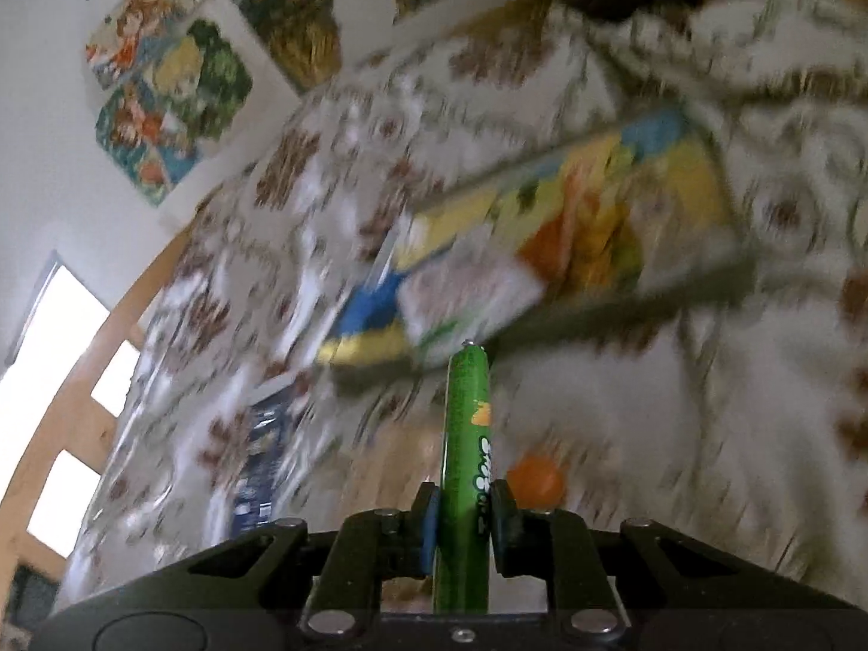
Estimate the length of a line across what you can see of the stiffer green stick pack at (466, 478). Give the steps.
Actual size ≈ 1.5 cm
Opposite edges: (440, 478), (490, 479)
Apparent size = √((490 - 440)² + (479 - 478)²) = 50 px
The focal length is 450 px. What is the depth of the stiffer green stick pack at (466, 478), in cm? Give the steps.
Distance from the camera = focal length · actual size / apparent size = 450 · 1.5 / 50 = 13.5 cm
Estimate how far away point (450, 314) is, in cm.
32.2
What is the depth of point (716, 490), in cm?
17.1
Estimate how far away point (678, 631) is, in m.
0.05
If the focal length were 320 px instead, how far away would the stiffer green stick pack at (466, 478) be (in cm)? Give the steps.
Distance from the camera = focal length · actual size / apparent size = 320 · 1.5 / 50 = 9.6 cm
